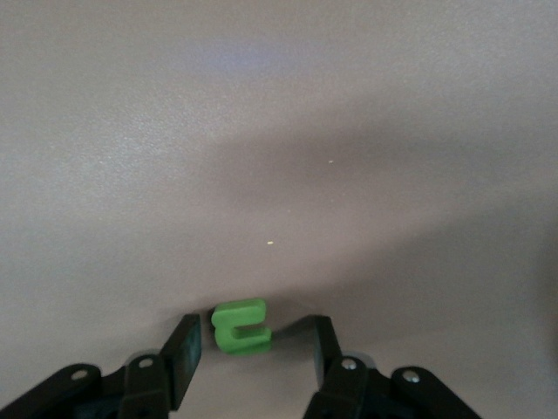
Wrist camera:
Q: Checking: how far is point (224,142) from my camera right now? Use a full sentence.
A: The camera sees point (224,142) at a depth of 14.1 cm.
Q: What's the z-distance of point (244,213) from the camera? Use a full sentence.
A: The distance from the camera to point (244,213) is 14.6 cm.
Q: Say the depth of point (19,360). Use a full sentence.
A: Point (19,360) appears at a camera distance of 16.2 cm.
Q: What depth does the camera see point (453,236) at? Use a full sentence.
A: The photo places point (453,236) at a depth of 14.6 cm.
